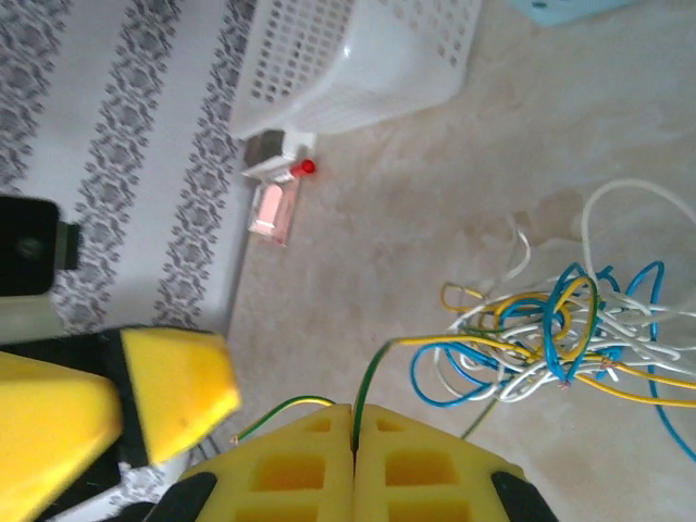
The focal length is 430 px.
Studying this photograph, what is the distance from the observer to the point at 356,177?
39.9 cm

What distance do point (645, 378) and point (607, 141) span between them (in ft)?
0.35

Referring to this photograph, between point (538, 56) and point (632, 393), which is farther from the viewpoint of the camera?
point (538, 56)

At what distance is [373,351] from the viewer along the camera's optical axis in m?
0.32

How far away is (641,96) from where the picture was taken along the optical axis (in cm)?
18.6

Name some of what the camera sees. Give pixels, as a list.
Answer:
- cables [555,338]

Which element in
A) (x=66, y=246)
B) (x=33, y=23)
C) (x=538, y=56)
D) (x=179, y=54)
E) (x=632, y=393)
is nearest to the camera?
(x=632, y=393)

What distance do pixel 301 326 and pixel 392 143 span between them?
7.82 inches

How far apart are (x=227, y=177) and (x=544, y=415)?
62.9 centimetres

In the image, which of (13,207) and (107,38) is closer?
(13,207)

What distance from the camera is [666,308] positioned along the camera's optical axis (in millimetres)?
158

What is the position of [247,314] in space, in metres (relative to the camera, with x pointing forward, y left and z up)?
(0.592, 0.139, -0.068)

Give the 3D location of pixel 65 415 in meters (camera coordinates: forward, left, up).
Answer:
(0.109, 0.073, -0.039)

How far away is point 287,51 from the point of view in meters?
0.43

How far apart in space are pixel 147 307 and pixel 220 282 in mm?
116

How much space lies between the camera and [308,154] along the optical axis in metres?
0.50

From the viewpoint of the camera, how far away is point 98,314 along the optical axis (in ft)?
2.04

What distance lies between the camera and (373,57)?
0.23 meters
